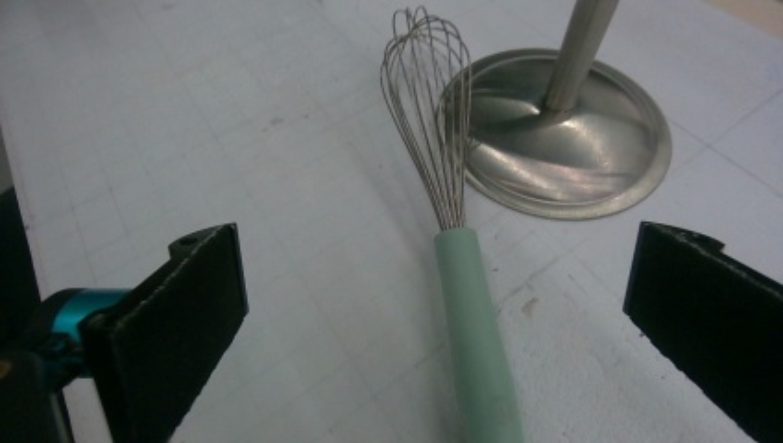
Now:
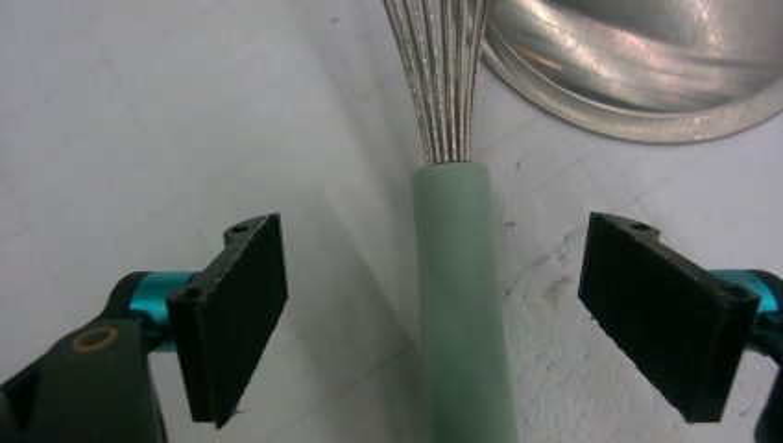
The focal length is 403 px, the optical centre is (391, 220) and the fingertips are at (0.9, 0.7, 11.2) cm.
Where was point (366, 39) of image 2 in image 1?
[399, 175]
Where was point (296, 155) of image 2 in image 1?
[362, 240]
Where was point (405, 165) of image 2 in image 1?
[428, 241]
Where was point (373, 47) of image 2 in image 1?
[404, 179]
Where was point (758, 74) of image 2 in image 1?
[625, 180]
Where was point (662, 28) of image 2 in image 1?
[570, 160]
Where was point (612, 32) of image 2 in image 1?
[542, 164]
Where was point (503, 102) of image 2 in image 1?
[482, 203]
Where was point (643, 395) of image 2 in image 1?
[596, 369]
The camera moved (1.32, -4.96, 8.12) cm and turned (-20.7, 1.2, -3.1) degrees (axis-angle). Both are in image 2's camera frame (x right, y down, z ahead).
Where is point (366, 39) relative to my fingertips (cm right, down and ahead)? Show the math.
Same point in image 1: (399, 175)
Lens distortion: small
Without the rotation = (399, 175) rotated by (20.7, -1.2, 3.1) degrees = (398, 14)
Shift in x = 398 − 366 = 32 px
Pixels from centre = 398 − 391 = 7 px
Depth = (focal length × move right − pixels from centre × move ahead) / shift = (403 × 1.32 − 7 × 8.12) / 32 = (531.96 − 56.84) / 32 = 475.12 / 32 = 14.8 cm
Right of the camera = (x − centre x) × depth / focal length = (366 − 391) × 14.8 / 403 = -0.9 cm
Down from the camera = (y − centre y) × depth / focal length = (39 − 220) × 14.8 / 403 = -6.6 cm
Offset = (right, down, depth) − fingertips = (-0.9, -6.6, 14.8) − (0.9, 0.7, 11.2) = (-1.8, -7.3, 3.6) cm
Between the fingers? no
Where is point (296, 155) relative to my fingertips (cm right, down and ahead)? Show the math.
Same point in image 1: (362, 240)
Lens distortion: small
Without the rotation = (362, 240) rotated by (20.7, -1.2, 3.1) degrees = (355, 88)
Shift in y = 88 − 155 = -67 px
Pixels from centre = 88 − 220 = -132 px
Depth = (focal length × move down − pixels from centre × move ahead) / shift = (403 × (-4.96) − (-132) × 8.12) / (-67) = (-1998.88 − (-1071.84)) / (-67) = -927.04 / (-67) = 13.8 cm
Right of the camera = (x − centre x) × depth / focal length = (296 − 391) × 13.8 / 403 = -3.3 cm
Down from the camera = (y − centre y) × depth / focal length = (155 − 220) × 13.8 / 403 = -2.2 cm
Offset = (right, down, depth) − fingertips = (-3.3, -2.2, 13.8) − (0.9, 0.7, 11.2) = (-4.2, -2.9, 2.6) cm
Between the fingers? no
